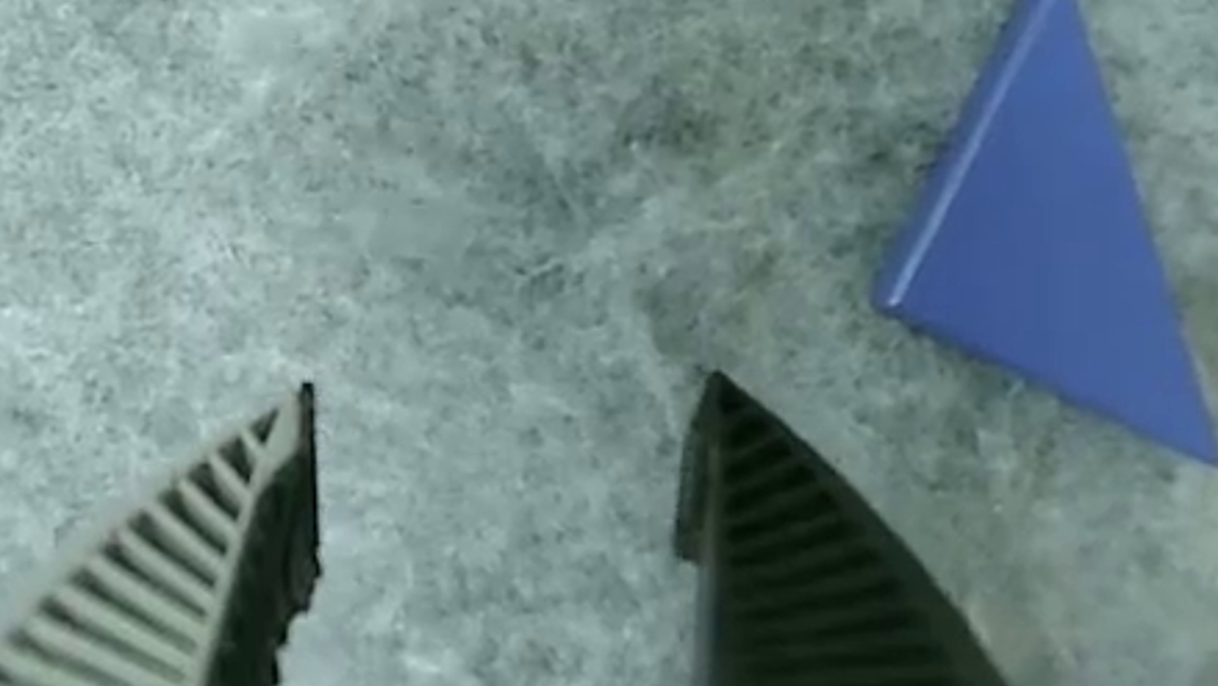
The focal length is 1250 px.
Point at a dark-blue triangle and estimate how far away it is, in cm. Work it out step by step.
Location: (1041, 229)
Edges: (871, 296), (1141, 210)
Span in the image = sqrt((1141 - 871)^2 + (296 - 210)^2) = 283 px
Actual span: about 3.5 cm
Distance from the camera = focal length * actual span / span in the image = 1250 * 3.5 / 283 = 15.5 cm
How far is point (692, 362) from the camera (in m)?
0.17
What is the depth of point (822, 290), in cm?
16.8
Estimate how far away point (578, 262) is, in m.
0.17
